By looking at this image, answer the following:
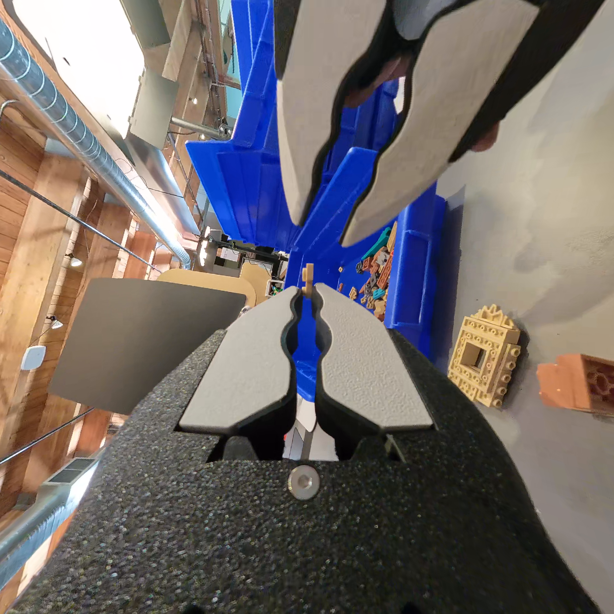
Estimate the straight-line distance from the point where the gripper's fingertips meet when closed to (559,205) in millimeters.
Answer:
155

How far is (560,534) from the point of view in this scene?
11.9 centimetres

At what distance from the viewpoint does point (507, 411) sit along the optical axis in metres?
0.15

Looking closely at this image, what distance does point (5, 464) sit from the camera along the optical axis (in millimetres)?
3174

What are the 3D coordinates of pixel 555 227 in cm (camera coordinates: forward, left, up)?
(14.9, -14.3, 4.6)

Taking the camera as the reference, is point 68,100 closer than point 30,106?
No

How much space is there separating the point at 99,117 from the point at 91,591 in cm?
72.6

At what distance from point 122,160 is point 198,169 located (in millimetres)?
3951

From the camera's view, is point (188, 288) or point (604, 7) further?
point (188, 288)

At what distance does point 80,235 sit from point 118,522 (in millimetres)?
4951

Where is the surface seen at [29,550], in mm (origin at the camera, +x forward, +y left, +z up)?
(2636, 2838, -2488)

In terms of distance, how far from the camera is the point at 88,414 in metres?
4.42

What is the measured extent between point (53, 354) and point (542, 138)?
5172 mm

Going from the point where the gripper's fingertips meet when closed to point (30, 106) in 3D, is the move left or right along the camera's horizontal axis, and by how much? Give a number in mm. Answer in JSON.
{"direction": "left", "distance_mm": 1996}

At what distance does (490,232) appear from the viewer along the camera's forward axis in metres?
0.19

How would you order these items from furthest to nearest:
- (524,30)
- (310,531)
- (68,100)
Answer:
(68,100)
(524,30)
(310,531)

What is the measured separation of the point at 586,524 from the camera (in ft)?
0.37

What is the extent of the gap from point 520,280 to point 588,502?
11.4cm

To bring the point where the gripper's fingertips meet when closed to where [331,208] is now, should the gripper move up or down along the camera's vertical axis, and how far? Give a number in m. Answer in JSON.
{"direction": "up", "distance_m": 0.110}

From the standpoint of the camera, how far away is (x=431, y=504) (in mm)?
47

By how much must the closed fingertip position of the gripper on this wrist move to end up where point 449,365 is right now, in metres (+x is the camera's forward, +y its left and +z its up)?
(0.057, -0.112, -0.055)

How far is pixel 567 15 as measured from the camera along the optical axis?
2.86 inches

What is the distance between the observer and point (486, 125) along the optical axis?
89mm

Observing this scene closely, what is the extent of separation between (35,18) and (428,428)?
0.67 metres

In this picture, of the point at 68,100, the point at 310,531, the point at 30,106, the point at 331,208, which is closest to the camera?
the point at 310,531

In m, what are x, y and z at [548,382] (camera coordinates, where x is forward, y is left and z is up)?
(0.099, -0.092, -0.029)

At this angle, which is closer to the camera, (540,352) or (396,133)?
(396,133)
